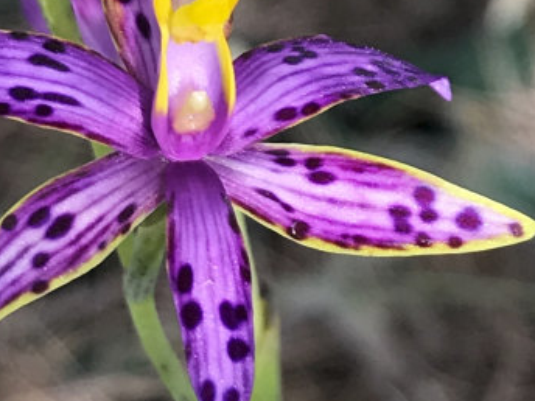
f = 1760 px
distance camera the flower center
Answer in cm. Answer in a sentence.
Measured from the camera, the flower center is 11.6 centimeters away.
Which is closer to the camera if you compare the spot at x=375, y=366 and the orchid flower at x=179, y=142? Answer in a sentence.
In the comparison between the spot at x=375, y=366 and the orchid flower at x=179, y=142, the closer to the camera is the orchid flower at x=179, y=142.
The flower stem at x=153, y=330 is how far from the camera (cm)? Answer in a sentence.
The camera is separated from the flower stem at x=153, y=330 by 12.2 centimeters.
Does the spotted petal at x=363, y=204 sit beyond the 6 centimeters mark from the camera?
Yes
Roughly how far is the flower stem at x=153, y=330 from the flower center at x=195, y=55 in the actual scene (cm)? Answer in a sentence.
The straight-line distance between the flower stem at x=153, y=330 and the flower center at x=195, y=55 is 2.0 centimeters.
